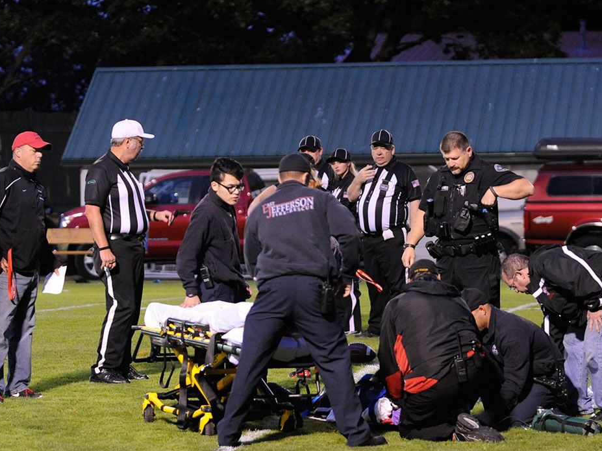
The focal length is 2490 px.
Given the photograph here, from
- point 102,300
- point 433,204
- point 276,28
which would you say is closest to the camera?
point 433,204

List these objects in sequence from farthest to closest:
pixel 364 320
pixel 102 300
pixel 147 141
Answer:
pixel 147 141 → pixel 102 300 → pixel 364 320

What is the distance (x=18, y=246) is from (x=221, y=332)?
3.28 m

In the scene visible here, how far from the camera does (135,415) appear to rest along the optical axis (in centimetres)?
1750

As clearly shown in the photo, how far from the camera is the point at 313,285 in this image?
48.7ft

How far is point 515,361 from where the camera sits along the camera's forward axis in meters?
16.2

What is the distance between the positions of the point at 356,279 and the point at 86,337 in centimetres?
684

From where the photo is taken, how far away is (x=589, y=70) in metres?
54.7

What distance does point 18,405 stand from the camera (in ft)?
60.5

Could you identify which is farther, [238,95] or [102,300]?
[238,95]

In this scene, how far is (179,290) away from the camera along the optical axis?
4027 cm

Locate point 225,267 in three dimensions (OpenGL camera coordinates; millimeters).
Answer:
(-587, -326, -19243)

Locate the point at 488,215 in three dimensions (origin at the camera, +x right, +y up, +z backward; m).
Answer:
(1.47, 0.08, -19.51)

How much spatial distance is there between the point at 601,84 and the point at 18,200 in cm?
3609

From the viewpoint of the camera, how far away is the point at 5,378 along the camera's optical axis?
70.1ft

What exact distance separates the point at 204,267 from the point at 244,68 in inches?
1549

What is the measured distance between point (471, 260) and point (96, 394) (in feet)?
10.2

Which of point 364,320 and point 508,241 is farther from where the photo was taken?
point 508,241

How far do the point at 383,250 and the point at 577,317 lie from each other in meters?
8.79

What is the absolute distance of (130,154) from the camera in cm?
2006

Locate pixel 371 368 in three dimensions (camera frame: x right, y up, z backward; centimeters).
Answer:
(60, -122, -2122)

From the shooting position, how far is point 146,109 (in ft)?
187

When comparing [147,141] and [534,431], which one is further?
[147,141]
